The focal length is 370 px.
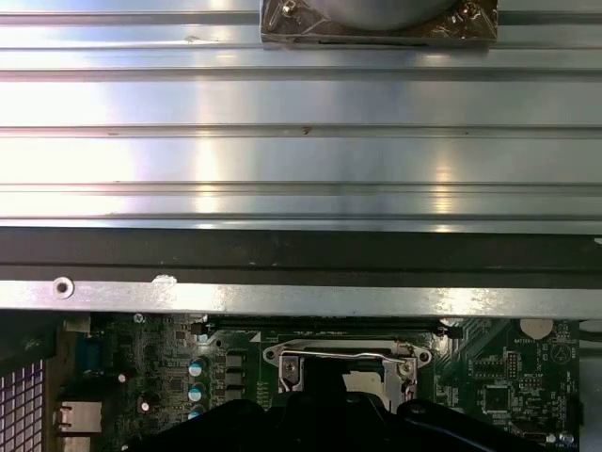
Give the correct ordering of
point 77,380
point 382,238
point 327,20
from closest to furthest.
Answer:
1. point 382,238
2. point 77,380
3. point 327,20

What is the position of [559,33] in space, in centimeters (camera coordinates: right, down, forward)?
(18.1, -13.8, 25.6)

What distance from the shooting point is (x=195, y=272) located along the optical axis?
0.271 feet

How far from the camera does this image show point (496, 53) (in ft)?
0.847

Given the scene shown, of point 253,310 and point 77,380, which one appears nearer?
point 253,310

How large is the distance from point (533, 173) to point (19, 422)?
13.54 inches

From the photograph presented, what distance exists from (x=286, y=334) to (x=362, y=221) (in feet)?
0.314

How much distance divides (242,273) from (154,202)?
0.210 meters

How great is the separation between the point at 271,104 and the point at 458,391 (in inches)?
8.89

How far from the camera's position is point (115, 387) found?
222 millimetres

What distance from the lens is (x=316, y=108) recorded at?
263mm

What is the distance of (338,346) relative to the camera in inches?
9.05

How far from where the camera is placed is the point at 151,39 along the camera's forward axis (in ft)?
0.847

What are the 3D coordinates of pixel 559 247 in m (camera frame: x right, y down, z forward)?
(0.057, 0.003, 0.080)

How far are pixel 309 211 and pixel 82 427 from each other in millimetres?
189

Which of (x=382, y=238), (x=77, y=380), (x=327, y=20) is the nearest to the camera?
(x=382, y=238)

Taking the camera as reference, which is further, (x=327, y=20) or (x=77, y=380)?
(x=327, y=20)

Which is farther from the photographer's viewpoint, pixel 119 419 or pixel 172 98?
pixel 172 98

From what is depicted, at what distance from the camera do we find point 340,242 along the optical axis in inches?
3.20

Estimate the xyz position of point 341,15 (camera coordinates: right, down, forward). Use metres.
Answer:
(0.028, -0.144, 0.246)

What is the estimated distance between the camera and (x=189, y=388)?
0.233m

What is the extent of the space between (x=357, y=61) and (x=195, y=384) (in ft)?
0.792

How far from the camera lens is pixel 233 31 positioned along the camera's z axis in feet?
0.856
